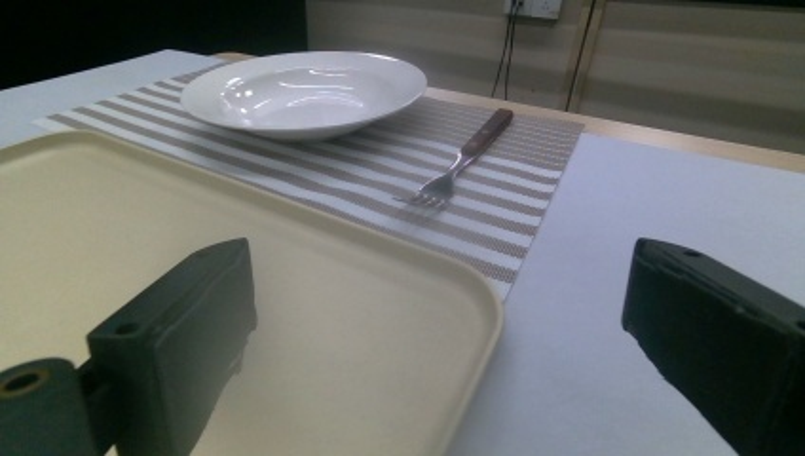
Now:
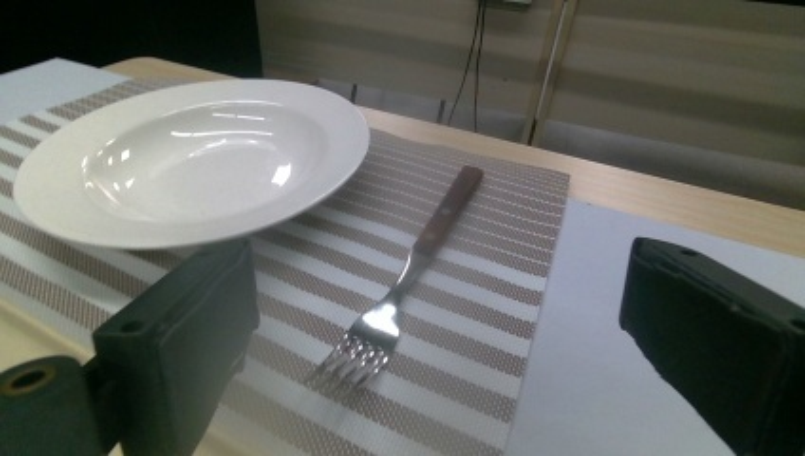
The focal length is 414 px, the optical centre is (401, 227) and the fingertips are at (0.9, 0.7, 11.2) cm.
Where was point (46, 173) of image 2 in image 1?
[199, 97]
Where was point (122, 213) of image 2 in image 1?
[249, 124]
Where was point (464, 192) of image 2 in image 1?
[499, 122]
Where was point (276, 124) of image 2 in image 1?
[355, 81]
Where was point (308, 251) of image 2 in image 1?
[381, 154]
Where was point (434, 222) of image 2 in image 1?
[475, 137]
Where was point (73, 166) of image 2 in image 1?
[215, 95]
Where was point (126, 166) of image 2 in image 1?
[249, 99]
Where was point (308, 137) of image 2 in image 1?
[377, 90]
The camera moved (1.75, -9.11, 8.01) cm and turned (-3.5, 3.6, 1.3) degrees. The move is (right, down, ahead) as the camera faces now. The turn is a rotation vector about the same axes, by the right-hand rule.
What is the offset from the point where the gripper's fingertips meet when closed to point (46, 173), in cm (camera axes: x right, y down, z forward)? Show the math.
In image 1: (199, 97)
Lens distortion: small
Without the rotation = (199, 97) rotated by (3.5, -3.6, -1.3) degrees = (157, 69)
Shift in x = 157 - 46 = 111 px
Pixels from centre = 157 - 401 = -244 px
Depth = (focal length * move right - pixels from centre * move ahead) / shift = (414 * 1.75 - (-244) * 8.01) / 111 = (724.5 - (-1954.44)) / 111 = 2678.94 / 111 = 24.1 cm
Right of the camera ≈ -20.9 cm
Down from the camera ≈ -3.2 cm
From the fingertips = (right, down, depth) - fingertips = (-20.9, -3.2, 24.1) - (0.9, 0.7, 11.2) = (-21.8, -3.9, 12.9) cm
Would the fingertips close on that exact spot? no
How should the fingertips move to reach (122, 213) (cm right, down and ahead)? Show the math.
In image 1: (249, 124)
Lens distortion: small
Without the rotation = (249, 124) rotated by (3.5, -3.6, -1.3) degrees = (213, 98)
Shift in y = 98 - 213 = -115 px
Pixels from centre = 98 - 227 = -129 px
Depth = (focal length * move down - pixels from centre * move ahead) / shift = (414 * (-9.11) - (-129) * 8.01) / (-115) = (-3771.54 - (-1033.29)) / (-115) = -2738.25 / (-115) = 23.8 cm
Right of the camera ≈ -16.2 cm
Down from the camera ≈ -0.8 cm
From the fingertips = (right, down, depth) - fingertips = (-16.2, -0.8, 23.8) - (0.9, 0.7, 11.2) = (-17.1, -1.5, 12.6) cm
Would the fingertips close on that exact spot? no
